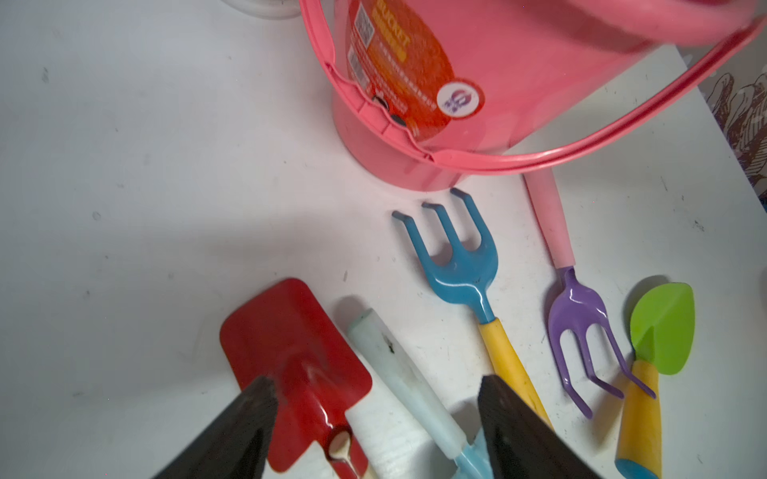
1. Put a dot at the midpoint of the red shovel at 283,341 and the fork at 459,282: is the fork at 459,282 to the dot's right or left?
Right.
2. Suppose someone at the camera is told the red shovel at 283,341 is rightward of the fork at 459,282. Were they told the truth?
No.
